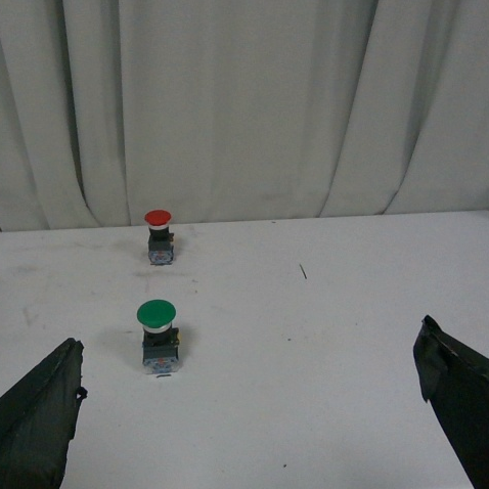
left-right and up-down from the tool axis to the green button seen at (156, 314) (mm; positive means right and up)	[-51, -184]
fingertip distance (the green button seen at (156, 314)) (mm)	303
